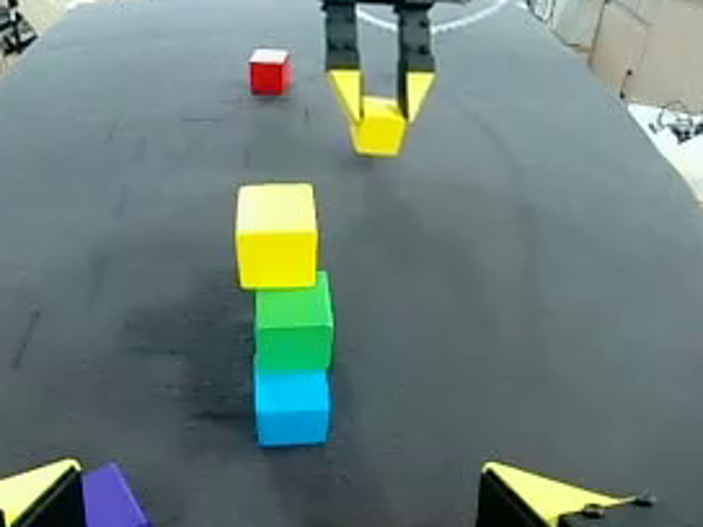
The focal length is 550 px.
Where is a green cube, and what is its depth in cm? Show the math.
Location: (290, 319)
Edges: (294, 290), (294, 370)
Size in the image = 370 - 290 = 80 px
Actual size ≈ 3.3 cm
Depth = focal length * actual size / size in the image = 550 * 3.3 / 80 = 22.7 cm
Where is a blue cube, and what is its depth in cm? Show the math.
Location: (290, 401)
Edges: (257, 406), (329, 406)
Size in the image = 329 - 257 = 72 px
Actual size ≈ 2.9 cm
Depth = focal length * actual size / size in the image = 550 * 2.9 / 72 = 22.2 cm
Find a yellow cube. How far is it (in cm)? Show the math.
Location: (272, 210)
Edges: (276, 184), (276, 288)
Size in the image = 288 - 184 = 104 px
Actual size ≈ 4.2 cm
Depth = focal length * actual size / size in the image = 550 * 4.2 / 104 = 22.2 cm
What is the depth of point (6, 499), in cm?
8.1
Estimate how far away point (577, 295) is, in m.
0.29
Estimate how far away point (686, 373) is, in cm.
24.8
